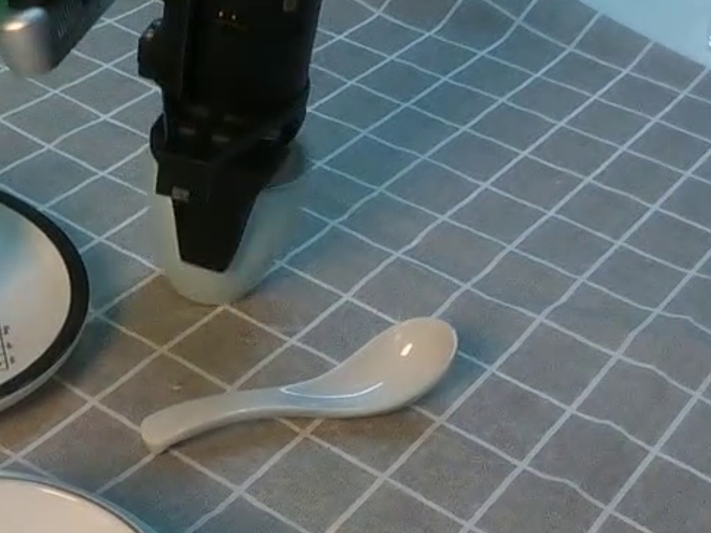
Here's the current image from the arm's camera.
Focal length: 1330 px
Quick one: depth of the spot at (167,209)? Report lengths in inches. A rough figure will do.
roughly 23 in
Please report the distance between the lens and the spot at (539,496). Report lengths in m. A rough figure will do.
roughly 0.56 m
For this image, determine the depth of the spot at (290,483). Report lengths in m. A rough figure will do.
roughly 0.54 m
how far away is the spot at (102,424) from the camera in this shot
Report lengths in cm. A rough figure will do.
roughly 55 cm
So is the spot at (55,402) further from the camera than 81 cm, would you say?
no
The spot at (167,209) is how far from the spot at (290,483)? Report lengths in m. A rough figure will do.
roughly 0.14 m
